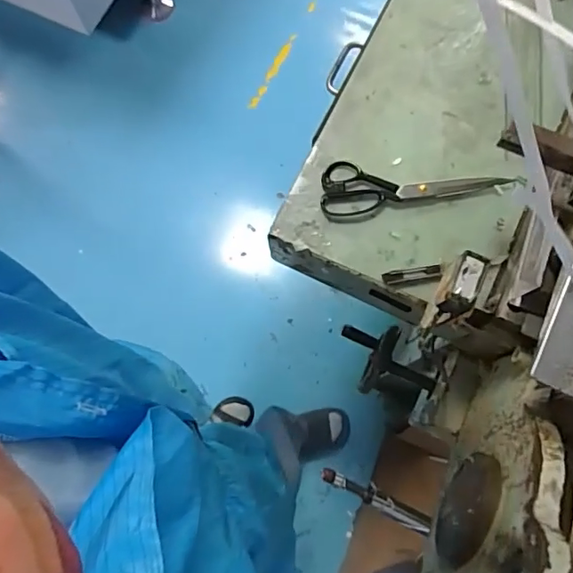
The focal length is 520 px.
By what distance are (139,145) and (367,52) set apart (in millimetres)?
1170

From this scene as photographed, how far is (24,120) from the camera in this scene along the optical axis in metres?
1.687

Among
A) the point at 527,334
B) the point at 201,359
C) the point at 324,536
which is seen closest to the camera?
the point at 527,334

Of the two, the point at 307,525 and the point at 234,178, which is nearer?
the point at 307,525

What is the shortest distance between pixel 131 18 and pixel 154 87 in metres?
0.228

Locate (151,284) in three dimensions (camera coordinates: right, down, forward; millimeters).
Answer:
(-427, -7, 1643)

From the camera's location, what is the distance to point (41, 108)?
1.695m

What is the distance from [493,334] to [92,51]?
162.7cm

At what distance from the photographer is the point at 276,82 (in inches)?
70.38

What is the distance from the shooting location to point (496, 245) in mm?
672

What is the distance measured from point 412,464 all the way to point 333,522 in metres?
0.264

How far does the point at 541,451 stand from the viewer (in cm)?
48.4

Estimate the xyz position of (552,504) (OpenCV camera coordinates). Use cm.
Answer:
(23.3, 19.1, 45.3)

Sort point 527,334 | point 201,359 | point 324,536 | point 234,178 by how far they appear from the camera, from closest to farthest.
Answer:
point 527,334
point 324,536
point 201,359
point 234,178

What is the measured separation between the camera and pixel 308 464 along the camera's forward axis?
57.04 inches

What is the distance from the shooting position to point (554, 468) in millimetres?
471

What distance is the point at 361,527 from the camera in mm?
1481

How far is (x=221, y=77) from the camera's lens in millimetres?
1790

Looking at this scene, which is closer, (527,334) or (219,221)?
(527,334)

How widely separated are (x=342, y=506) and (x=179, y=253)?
0.894 meters

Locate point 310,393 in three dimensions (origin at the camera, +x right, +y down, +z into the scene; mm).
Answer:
(69, 303, 1464)

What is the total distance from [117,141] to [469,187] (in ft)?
4.493

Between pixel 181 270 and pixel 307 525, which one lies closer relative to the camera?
pixel 307 525
